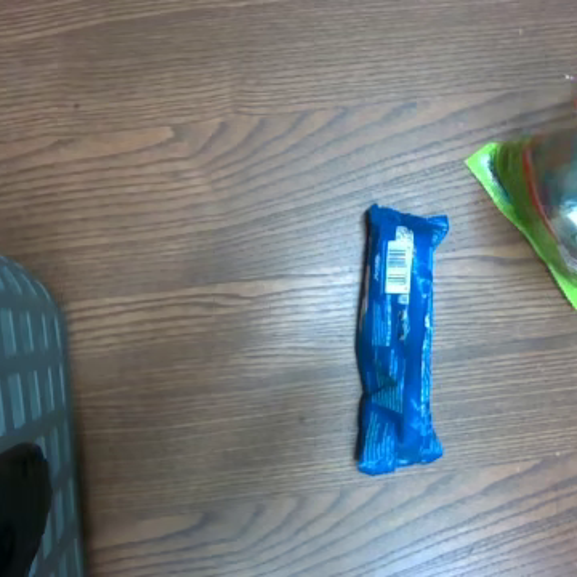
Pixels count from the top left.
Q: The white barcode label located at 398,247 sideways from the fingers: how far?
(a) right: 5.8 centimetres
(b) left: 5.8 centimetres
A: a
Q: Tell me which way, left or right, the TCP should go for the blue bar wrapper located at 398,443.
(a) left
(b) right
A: b
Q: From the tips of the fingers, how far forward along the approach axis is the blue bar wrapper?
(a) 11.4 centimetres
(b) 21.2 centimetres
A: b
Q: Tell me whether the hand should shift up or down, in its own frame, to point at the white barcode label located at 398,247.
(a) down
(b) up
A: a
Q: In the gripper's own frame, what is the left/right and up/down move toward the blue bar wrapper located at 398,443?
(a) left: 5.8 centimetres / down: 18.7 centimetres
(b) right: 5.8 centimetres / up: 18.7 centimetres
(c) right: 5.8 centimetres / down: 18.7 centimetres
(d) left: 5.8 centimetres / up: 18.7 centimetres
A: c
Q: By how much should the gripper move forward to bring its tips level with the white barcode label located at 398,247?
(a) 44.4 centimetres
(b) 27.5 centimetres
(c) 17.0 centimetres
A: b
